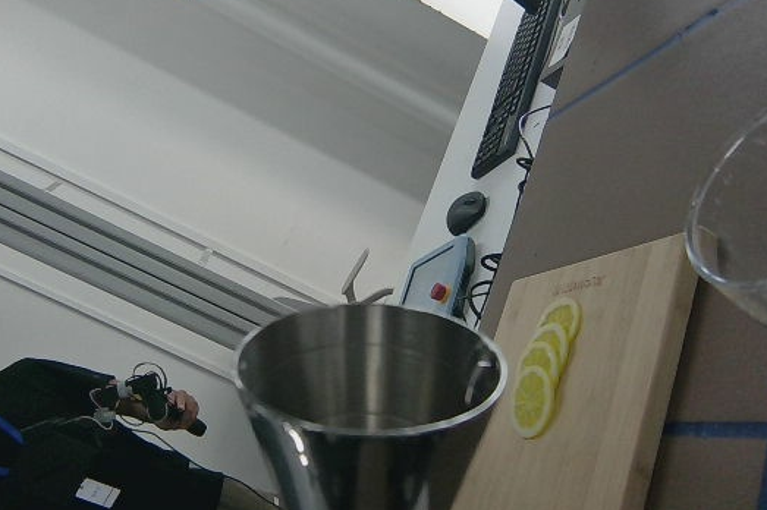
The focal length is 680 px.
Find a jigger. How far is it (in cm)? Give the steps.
Position in the image: (367, 443)
Endpoints: (258, 440), (478, 440)
Size in the image = 478 - 258 = 220 px
True size ≈ 4.8 cm
Depth = focal length * true size / size in the image = 680 * 4.8 / 220 = 14.8 cm
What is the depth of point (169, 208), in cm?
269.4
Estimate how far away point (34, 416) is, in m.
1.66
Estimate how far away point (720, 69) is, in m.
0.57
